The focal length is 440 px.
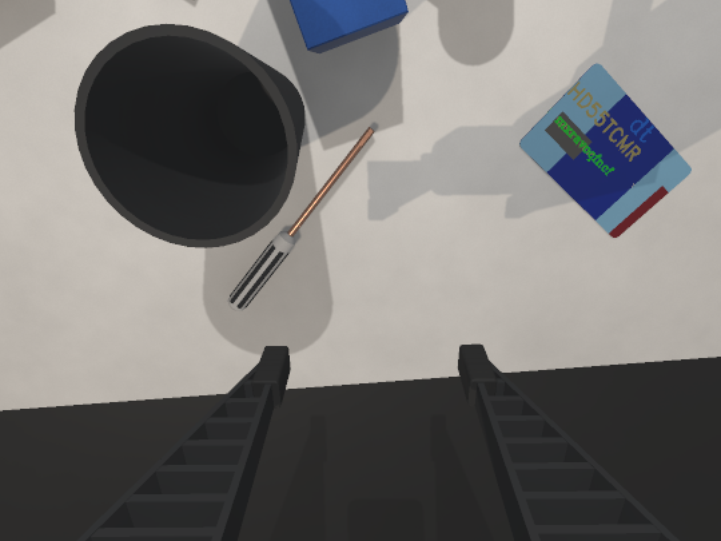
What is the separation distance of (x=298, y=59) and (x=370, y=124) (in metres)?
0.05

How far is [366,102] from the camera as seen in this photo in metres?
0.23

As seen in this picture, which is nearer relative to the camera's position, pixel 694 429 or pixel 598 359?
pixel 598 359

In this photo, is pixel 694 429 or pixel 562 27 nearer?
pixel 562 27

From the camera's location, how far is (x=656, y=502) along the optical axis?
1.158ft

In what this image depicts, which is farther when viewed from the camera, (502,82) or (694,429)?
(694,429)

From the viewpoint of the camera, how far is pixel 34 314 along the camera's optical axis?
0.932ft

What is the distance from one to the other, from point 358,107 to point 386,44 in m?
0.03

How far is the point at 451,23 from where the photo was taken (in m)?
0.21

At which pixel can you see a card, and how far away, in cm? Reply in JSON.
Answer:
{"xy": [605, 152], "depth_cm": 23.5}

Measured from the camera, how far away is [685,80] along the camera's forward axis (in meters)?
0.22

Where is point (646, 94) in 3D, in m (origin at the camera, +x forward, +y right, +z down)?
(0.223, 0.150, -0.092)

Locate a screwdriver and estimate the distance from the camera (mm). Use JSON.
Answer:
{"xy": [286, 239], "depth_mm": 249}

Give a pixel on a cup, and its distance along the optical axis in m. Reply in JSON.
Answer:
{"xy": [188, 134], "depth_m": 0.199}

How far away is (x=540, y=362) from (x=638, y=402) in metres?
0.08

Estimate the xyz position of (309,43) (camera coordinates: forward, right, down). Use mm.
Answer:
(171, -20, -89)

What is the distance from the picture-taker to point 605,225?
253 mm

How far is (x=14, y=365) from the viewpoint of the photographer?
30.1cm

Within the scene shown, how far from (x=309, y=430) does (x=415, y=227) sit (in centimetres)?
17.1

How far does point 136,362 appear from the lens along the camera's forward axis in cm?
29.9
